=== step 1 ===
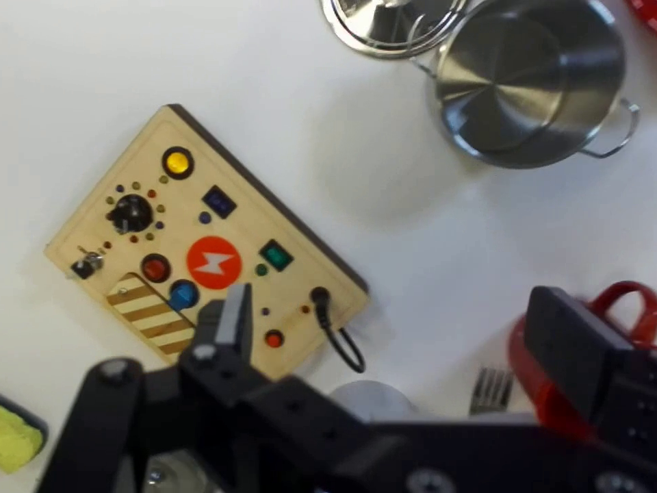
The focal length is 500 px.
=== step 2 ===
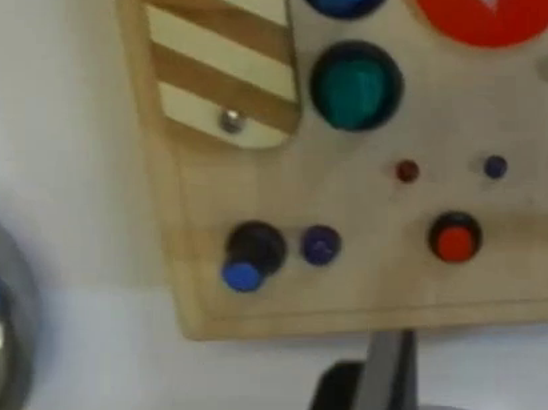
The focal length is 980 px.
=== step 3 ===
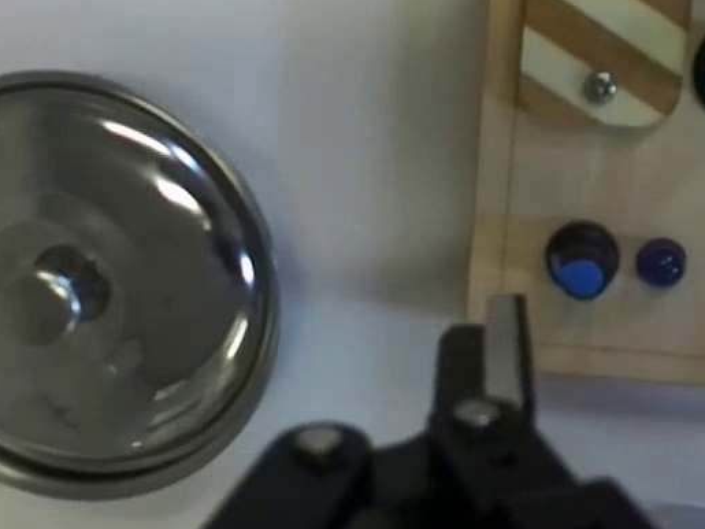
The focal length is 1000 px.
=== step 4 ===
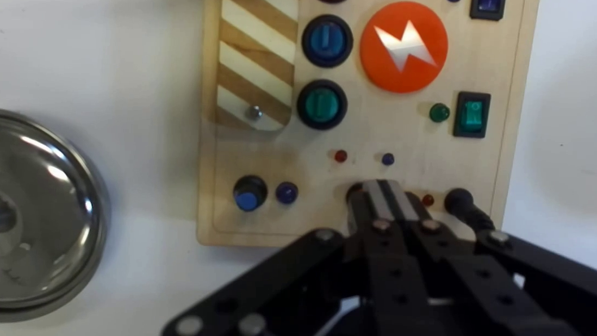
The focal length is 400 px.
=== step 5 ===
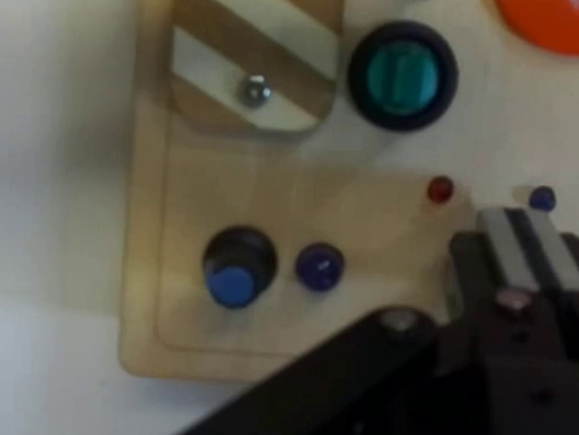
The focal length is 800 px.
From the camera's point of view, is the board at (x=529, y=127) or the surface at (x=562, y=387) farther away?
The board at (x=529, y=127).

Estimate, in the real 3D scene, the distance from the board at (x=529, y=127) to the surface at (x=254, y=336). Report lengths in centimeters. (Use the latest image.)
7.5 centimeters.

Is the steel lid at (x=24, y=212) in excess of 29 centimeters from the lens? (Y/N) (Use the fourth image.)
N.

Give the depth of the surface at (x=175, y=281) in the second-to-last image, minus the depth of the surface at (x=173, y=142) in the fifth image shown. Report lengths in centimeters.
5.3 centimeters.

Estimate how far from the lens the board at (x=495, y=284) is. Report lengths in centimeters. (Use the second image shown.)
25.4 centimeters.

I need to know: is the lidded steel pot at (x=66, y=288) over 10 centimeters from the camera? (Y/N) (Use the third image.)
Y.

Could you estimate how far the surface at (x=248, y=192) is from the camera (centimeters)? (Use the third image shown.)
22.8 centimeters.

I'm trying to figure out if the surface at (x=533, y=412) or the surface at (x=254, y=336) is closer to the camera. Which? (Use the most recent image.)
The surface at (x=533, y=412).

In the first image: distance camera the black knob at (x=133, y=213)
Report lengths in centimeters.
34.1 centimeters.

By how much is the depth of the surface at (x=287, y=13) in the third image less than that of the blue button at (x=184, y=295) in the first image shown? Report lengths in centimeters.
11.2 centimeters.

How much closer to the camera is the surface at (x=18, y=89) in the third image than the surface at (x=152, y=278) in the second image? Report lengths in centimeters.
7.9 centimeters.

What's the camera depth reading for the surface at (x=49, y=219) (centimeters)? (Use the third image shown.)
22.9 centimeters.

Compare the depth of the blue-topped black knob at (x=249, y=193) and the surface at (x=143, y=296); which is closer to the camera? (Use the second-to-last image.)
The blue-topped black knob at (x=249, y=193).

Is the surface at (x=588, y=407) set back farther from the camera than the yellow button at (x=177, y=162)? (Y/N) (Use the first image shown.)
N.

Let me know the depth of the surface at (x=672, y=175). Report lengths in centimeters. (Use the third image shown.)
20.3 centimeters.

